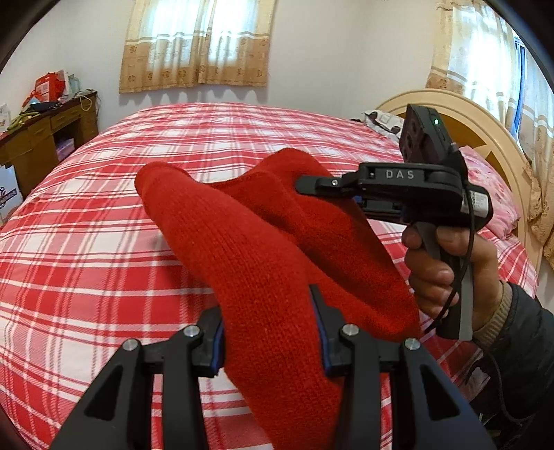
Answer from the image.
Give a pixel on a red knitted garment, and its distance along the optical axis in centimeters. [263, 242], 11.3 centimetres
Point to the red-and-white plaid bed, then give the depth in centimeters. [104, 222], 24.9 centimetres
